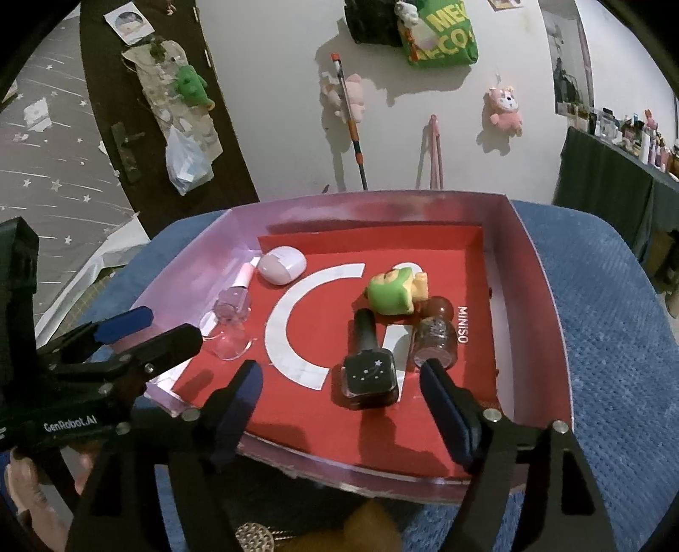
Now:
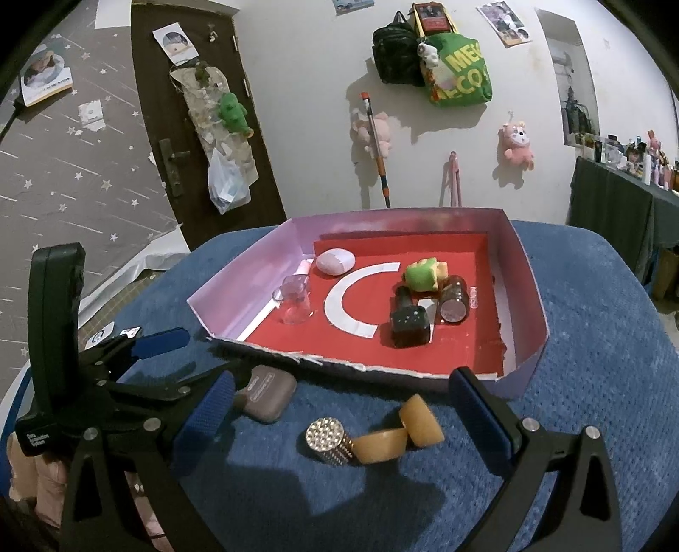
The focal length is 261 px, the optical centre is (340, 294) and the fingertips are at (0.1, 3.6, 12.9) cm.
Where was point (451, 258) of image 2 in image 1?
[433, 260]
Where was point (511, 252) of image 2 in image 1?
[516, 255]
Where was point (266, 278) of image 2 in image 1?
[207, 284]
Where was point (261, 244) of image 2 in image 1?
[201, 240]
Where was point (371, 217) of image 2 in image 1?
[330, 203]
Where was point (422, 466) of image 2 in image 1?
out of view
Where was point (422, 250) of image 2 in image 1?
[395, 246]
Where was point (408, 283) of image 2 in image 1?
[373, 306]
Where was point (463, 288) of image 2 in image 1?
[448, 317]
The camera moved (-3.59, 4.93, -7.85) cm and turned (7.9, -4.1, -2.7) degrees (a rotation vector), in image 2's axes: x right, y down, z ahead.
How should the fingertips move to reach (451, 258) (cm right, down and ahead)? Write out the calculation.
Same point in image 1: (433, 260)
Lens distortion: small
Without the rotation = (433, 260) rotated by (-7.9, 4.1, 2.7) degrees = (455, 301)
Disparity in y = 301 - 258 = 43 px
Pixels from centre = 301 - 294 = 7 px
Depth = (focal length × move down - pixels from centre × move ahead) / disparity = (261 × 4.93 - 7 × (-7.85)) / 43 = (1286.73 - (-54.95)) / 43 = 1341.68 / 43 = 31.2 cm
Right of the camera ≈ 14.4 cm
Down from the camera ≈ -4.6 cm
From the fingertips = (right, down, depth) - fingertips = (14.4, -4.6, 31.2) - (0.1, 3.6, 12.9) = (14.3, -8.2, 18.3) cm
If I closed now, would that point be between the fingertips? no
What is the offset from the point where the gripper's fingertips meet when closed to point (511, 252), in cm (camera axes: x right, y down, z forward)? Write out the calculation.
Same point in image 1: (516, 255)
Lens distortion: too large to triangulate
Estimated depth ≈ 22.8 cm
Right of the camera ≈ 17.9 cm
Down from the camera ≈ -4.5 cm
From the fingertips = (right, down, depth) - fingertips = (17.9, -4.5, 22.8) - (0.1, 3.6, 12.9) = (17.8, -8.1, 9.9) cm
If I closed now, would that point be between the fingertips? no
